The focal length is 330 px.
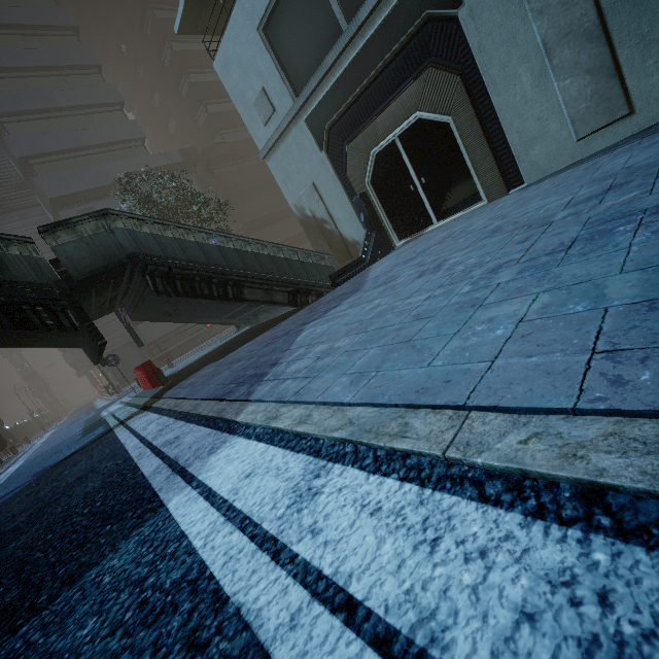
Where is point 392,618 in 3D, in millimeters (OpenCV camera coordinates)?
(171, 779, 888)

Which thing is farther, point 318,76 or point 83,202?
point 83,202

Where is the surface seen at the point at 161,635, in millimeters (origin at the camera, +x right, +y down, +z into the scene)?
(-638, 1160, 1248)

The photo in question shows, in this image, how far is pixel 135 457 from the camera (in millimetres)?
3961

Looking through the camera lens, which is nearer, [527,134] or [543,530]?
[543,530]

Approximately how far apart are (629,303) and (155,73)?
4575 centimetres

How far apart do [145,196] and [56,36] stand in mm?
24222

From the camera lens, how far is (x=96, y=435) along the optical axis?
802 centimetres

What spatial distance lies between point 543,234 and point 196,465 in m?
3.99

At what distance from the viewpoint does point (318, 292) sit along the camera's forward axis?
32.5 feet

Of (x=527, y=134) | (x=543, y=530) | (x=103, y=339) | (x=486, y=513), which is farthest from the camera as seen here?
(x=527, y=134)

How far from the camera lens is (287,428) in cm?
236

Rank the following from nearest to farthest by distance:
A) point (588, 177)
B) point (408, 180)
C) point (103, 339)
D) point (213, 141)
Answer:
1. point (588, 177)
2. point (103, 339)
3. point (408, 180)
4. point (213, 141)

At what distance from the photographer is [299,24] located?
10.7 meters

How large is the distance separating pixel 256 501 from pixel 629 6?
10.2m

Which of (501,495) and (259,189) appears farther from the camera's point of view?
(259,189)

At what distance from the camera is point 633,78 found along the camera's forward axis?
6562 mm

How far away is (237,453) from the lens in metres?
2.49

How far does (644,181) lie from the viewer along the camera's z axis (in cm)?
327

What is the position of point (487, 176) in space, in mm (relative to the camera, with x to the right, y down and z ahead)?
(4377, -4235, 9125)

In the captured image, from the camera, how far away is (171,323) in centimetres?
2539

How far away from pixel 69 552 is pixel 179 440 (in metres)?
1.33

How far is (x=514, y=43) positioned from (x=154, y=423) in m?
10.8
